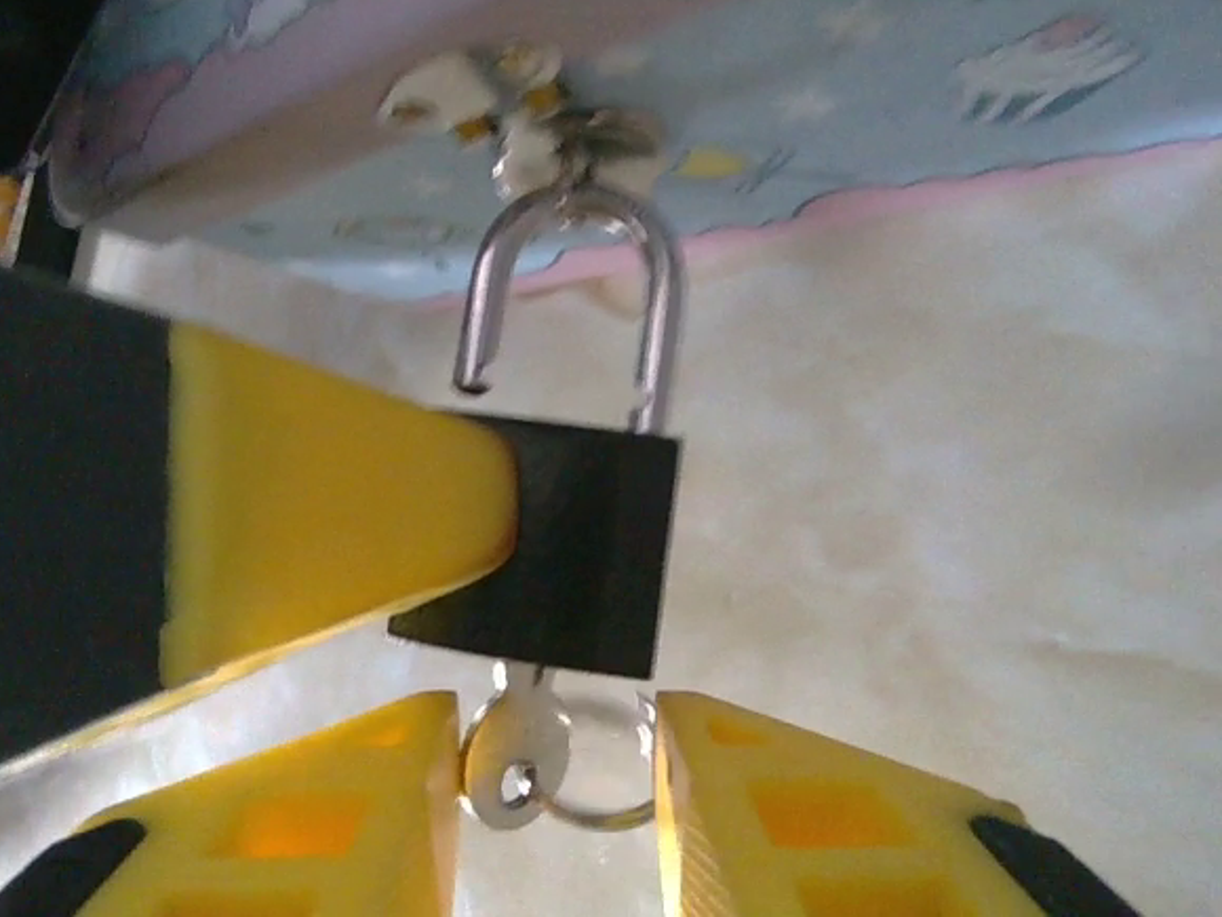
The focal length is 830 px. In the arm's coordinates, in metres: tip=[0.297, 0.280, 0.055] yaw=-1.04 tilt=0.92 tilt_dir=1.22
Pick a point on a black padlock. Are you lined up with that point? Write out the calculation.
Black padlock: pixel (561, 549)
Going straight down, the gripper lands at: (743, 697)
Gap right in the image ≈ 0.000 m
Gap up in the image ≈ 0.021 m
Image right, in the arm's axes = (cos(yaw), sin(yaw)) = (cos(-1.04), sin(-1.04)) = (0.506, -0.862)
Image up, in the arm's axes = (-sin(yaw), cos(yaw)) = (0.862, 0.506)
Move = gap right × image right + gap up × image up = 0.000 × (0.506, -0.862) + 0.021 × (0.862, 0.506) = (0.018, 0.011) m
Target = tip + move = (0.297, 0.280) + (0.018, 0.011) = (0.315, 0.291) m
Distance to move = √(0.018² + 0.011²) = 0.021 m
Lined up (within 0.02 m)? 0.021 ≥ 0.02, so no
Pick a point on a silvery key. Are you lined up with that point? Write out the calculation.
Silvery key: pixel (510, 759)
Going straight down, the gripper lands at: (743, 697)
Gap right in the image ≈ -0.009 m
Gap up in the image ≈ -0.004 m
Image right, in the arm's axes = (cos(yaw), sin(yaw)) = (cos(-1.04), sin(-1.04)) = (0.506, -0.862)
Image up, in the arm's axes = (-sin(yaw), cos(yaw)) = (0.862, 0.506)
Move = gap right × image right + gap up × image up = -0.009 × (0.506, -0.862) + (-0.004) × (0.862, 0.506) = (-0.008, 0.006) m
Target = tip + move = (0.297, 0.280) + (-0.008, 0.006) = (0.289, 0.286) m
Distance to move = √((-0.008)² + 0.006²) = 0.010 m
Lined up (within 0.02 m)? 0.010 < 0.02, so yes
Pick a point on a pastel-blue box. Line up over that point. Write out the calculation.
Pastel-blue box: pixel (831, 95)
Going straight down, the gripper lands at: (743, 697)
Gap right in the image ≈ 0.033 m
Gap up in the image ≈ 0.071 m
Image right, in the arm's axes = (cos(yaw), sin(yaw)) = (cos(-1.04), sin(-1.04)) = (0.506, -0.862)
Image up, in the arm's axes = (-sin(yaw), cos(yaw)) = (0.862, 0.506)
Move = gap right × image right + gap up × image up = 0.033 × (0.506, -0.862) + 0.071 × (0.862, 0.506) = (0.078, 0.007) m
Target = tip + move = (0.297, 0.280) + (0.078, 0.007) = (0.375, 0.287) m
Distance to move = √(0.078² + 0.007²) = 0.078 m
Lined up already (within 0.02 m)? 0.078 ≥ 0.02, so no
